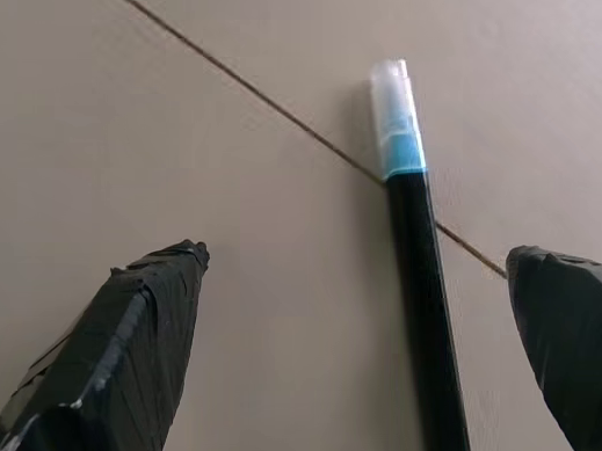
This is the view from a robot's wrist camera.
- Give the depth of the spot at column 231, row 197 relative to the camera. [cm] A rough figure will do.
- approximately 12 centimetres
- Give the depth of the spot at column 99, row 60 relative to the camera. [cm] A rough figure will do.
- approximately 13 centimetres
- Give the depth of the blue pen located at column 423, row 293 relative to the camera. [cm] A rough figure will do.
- approximately 12 centimetres
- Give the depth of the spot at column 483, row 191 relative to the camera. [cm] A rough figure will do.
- approximately 13 centimetres
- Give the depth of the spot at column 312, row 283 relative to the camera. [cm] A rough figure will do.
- approximately 12 centimetres
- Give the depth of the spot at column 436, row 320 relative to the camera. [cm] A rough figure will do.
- approximately 11 centimetres
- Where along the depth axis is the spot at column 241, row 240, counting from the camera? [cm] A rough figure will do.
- approximately 12 centimetres
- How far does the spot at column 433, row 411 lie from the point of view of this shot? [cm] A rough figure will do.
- approximately 11 centimetres
